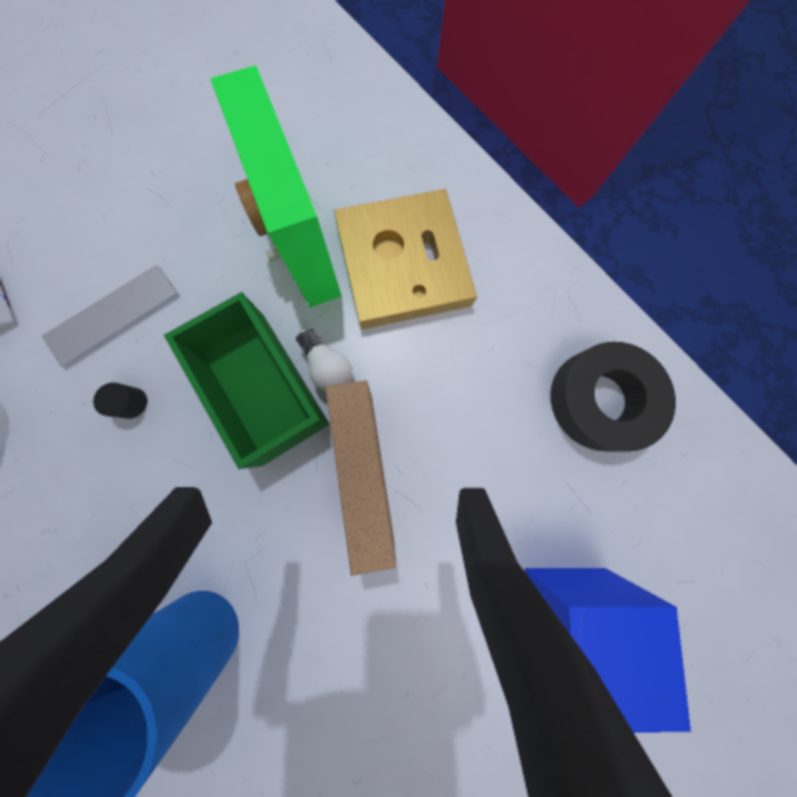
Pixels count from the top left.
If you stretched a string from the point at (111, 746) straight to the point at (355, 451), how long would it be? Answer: 16 centimetres.
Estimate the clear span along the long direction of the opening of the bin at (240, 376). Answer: 8 centimetres.
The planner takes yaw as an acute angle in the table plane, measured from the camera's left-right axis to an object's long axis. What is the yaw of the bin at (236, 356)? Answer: 57°.
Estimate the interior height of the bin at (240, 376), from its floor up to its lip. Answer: 3 centimetres.
